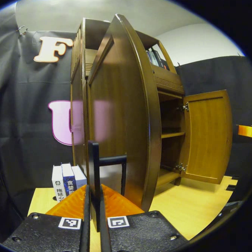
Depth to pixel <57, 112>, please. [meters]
0.565 m
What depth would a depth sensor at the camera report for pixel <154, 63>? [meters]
0.651 m
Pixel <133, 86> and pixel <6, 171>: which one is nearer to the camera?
Pixel <133, 86>
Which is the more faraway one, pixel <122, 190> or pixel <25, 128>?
Pixel <25, 128>
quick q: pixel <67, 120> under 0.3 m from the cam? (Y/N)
N
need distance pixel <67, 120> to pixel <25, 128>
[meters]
0.251 m
